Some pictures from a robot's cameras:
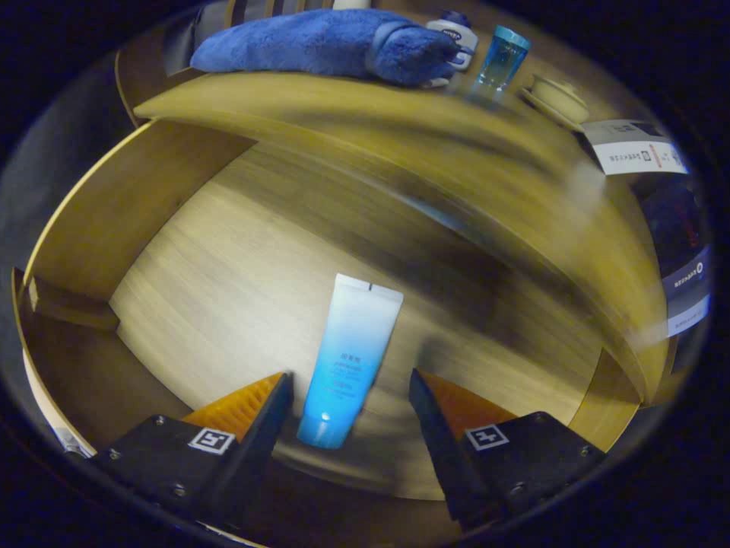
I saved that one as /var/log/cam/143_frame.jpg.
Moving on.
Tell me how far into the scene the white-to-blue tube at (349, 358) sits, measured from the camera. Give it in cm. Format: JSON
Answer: {"value_cm": 12.8}
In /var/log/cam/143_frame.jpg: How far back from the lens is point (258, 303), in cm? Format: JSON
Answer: {"value_cm": 14.6}
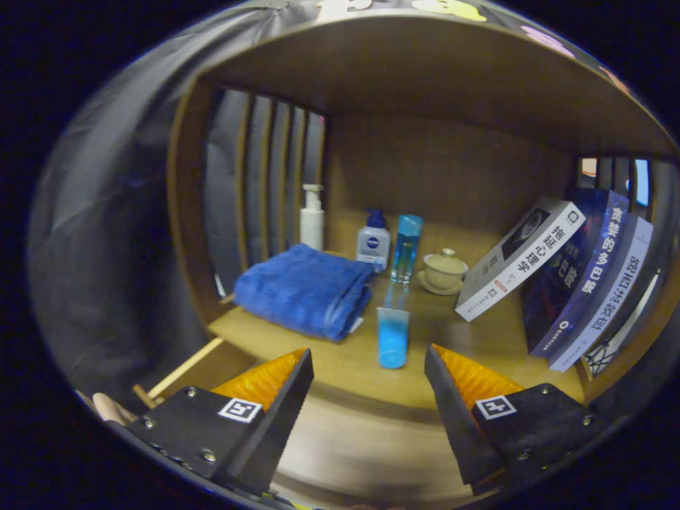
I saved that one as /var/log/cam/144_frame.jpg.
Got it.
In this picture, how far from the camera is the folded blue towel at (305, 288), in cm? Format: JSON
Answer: {"value_cm": 28.0}
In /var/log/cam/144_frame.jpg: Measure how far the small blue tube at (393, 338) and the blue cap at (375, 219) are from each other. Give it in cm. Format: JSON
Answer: {"value_cm": 24.9}
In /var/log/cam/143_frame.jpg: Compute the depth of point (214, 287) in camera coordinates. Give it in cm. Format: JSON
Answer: {"value_cm": 14.5}
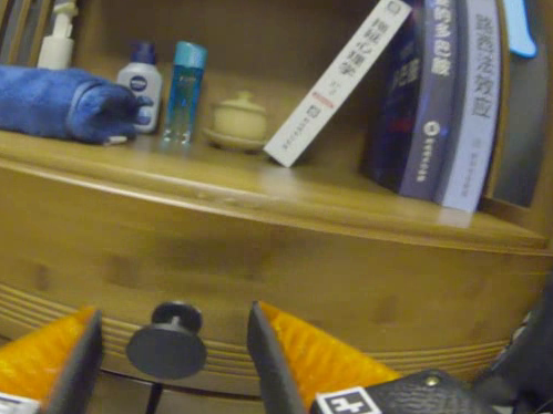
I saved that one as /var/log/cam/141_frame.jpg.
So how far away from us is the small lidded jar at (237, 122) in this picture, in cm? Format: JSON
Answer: {"value_cm": 40.1}
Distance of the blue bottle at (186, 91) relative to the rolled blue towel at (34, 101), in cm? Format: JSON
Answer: {"value_cm": 22.7}
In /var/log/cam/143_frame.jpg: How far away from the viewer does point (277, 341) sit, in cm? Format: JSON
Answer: {"value_cm": 14.0}
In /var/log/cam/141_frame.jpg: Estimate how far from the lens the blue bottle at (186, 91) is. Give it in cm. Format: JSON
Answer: {"value_cm": 41.3}
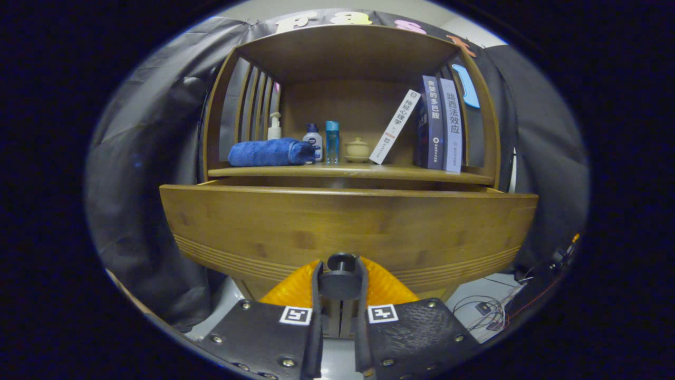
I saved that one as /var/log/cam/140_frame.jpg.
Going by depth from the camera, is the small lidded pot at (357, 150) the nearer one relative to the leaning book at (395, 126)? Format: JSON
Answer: {"value": false}
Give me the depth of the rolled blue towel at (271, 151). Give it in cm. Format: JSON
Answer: {"value_cm": 29.9}
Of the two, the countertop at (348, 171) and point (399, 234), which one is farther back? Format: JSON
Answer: {"value": "countertop at (348, 171)"}
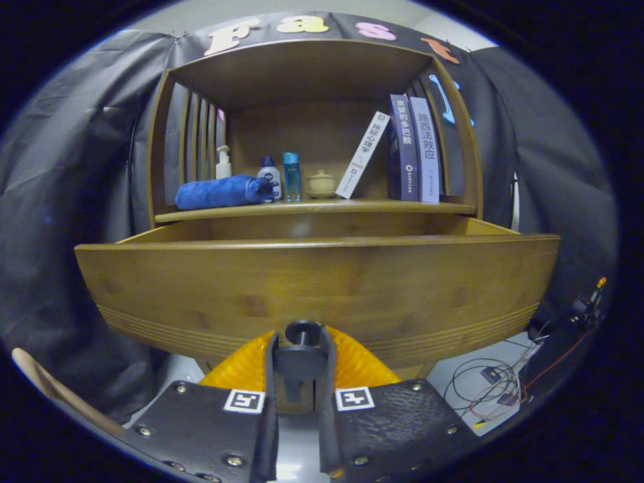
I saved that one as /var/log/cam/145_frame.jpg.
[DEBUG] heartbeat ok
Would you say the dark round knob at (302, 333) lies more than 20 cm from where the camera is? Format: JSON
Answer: {"value": false}
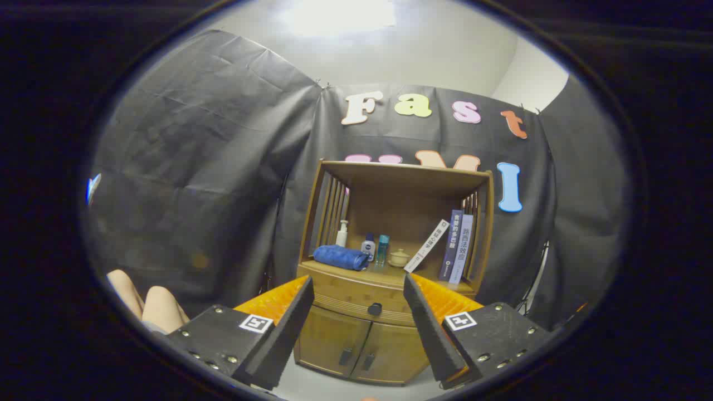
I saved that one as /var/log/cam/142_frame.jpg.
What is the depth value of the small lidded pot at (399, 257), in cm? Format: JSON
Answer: {"value_cm": 67.8}
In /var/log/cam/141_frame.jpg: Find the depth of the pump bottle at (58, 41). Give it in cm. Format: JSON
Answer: {"value_cm": 35.8}
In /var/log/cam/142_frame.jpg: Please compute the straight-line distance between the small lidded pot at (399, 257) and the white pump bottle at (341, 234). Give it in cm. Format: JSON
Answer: {"value_cm": 27.1}
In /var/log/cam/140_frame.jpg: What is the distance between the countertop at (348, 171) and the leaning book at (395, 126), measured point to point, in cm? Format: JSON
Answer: {"value_cm": 23.1}
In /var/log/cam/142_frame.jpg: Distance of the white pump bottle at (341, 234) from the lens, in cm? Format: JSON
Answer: {"value_cm": 77.9}
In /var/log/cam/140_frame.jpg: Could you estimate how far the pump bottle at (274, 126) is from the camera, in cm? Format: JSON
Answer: {"value_cm": 47.0}
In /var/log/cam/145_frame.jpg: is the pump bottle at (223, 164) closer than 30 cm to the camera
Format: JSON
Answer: {"value": false}
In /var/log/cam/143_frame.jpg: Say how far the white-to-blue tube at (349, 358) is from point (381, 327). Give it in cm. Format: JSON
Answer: {"value_cm": 2.7}
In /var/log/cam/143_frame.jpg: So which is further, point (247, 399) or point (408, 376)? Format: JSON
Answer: {"value": "point (408, 376)"}
